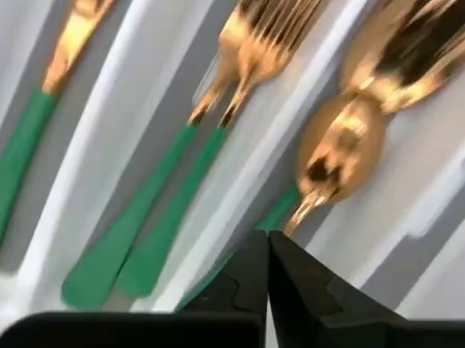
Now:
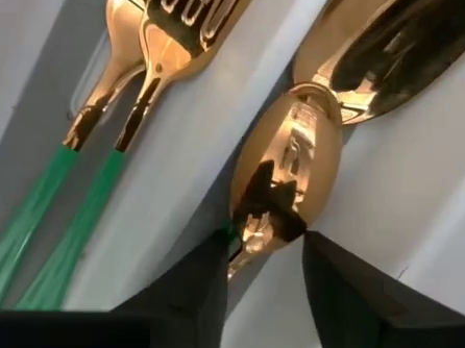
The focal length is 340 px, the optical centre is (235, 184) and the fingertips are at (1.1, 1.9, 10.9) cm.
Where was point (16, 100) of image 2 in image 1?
[159, 100]
